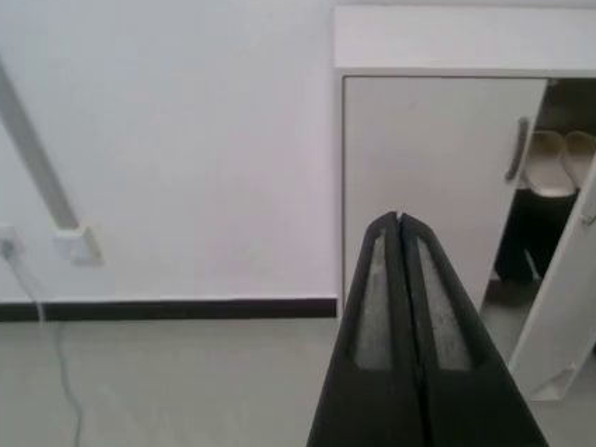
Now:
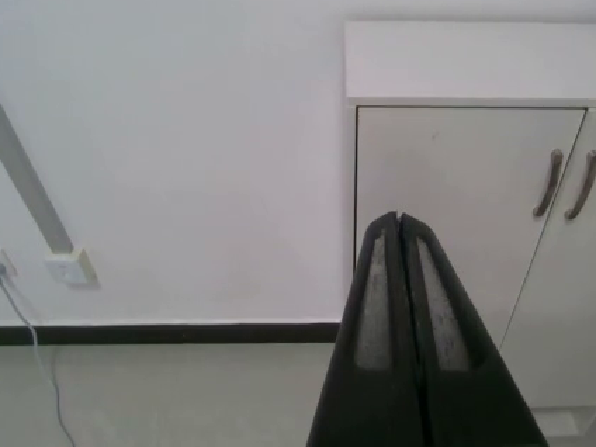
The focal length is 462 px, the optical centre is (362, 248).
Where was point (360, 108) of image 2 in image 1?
[347, 78]
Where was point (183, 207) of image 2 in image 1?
[184, 184]
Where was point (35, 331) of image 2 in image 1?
[42, 307]
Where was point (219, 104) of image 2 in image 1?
[218, 85]
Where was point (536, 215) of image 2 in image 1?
[507, 179]
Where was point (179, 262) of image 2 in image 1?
[179, 238]
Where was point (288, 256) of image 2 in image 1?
[283, 232]
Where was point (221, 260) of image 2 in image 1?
[219, 237]
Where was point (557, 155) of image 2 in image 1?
[523, 122]
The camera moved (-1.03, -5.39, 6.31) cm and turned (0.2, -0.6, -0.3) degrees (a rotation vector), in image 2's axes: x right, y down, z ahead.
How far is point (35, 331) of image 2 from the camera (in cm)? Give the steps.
Match in image 1: (42, 307)
Lens distortion: small
Without the rotation = (42, 307) rotated by (-0.2, 0.6, 0.3) degrees = (49, 307)
Shift in y = 307 - 331 = -24 px
Pixels from centre = 307 - 248 = 59 px
Depth = (focal length · move down - pixels from centre · move ahead) / shift = (462 · (-5.39) - 59 · 6.31) / (-24) = (-2490.18 - 372.29) / (-24) = -2862.47 / (-24) = 119.3 cm
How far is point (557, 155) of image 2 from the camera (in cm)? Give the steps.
Match in image 1: (523, 122)
Lens distortion: small
Without the rotation = (523, 122) rotated by (-0.2, 0.6, 0.3) degrees = (529, 124)
Shift in y = 124 - 155 = -31 px
Pixels from centre = 124 - 248 = -124 px
Depth = (focal length · move down - pixels from centre · move ahead) / shift = (462 · (-5.39) - (-124) · 6.31) / (-31) = (-2490.18 - (-782.44)) / (-31) = -1707.74 / (-31) = 55.1 cm
